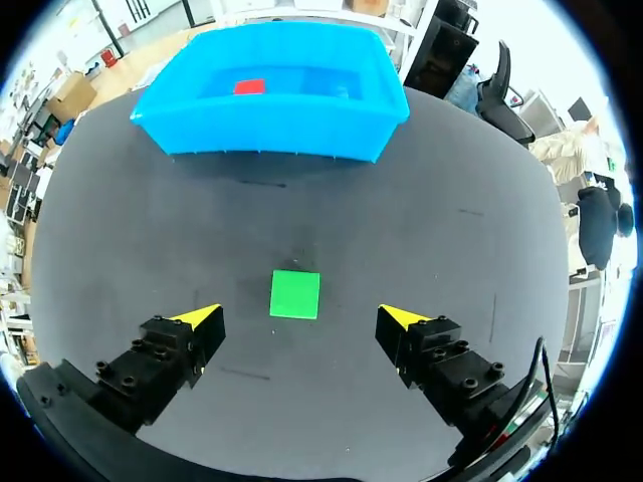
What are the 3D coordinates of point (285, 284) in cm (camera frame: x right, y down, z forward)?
(-1.4, 3.0, 12.6)

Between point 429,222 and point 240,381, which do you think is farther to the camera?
point 429,222

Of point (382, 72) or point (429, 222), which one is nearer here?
point (382, 72)

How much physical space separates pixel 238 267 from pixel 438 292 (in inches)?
6.59

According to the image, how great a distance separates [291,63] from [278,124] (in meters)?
0.154

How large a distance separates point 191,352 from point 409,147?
236 millimetres

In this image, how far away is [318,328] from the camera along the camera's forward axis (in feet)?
0.479

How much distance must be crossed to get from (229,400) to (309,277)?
0.427 ft

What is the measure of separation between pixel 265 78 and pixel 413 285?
0.896ft

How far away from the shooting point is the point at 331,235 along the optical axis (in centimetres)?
16.3

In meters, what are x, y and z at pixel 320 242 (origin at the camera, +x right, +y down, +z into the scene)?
(0.009, 0.006, 0.162)

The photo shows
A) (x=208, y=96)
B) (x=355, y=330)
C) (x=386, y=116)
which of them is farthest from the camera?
(x=208, y=96)

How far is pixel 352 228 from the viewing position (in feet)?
0.543

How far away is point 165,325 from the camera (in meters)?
0.060

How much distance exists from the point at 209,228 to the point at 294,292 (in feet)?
0.298

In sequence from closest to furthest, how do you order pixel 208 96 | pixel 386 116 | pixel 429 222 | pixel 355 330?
pixel 386 116 → pixel 355 330 → pixel 429 222 → pixel 208 96

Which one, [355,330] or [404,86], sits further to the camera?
[404,86]

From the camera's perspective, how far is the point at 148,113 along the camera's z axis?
0.111m

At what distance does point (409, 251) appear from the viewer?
16.3 centimetres

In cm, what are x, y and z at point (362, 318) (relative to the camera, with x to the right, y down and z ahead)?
(4.0, 6.4, 14.9)

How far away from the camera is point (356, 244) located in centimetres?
16.2

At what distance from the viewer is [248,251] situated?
0.158 meters

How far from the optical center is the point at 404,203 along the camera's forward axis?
0.173m
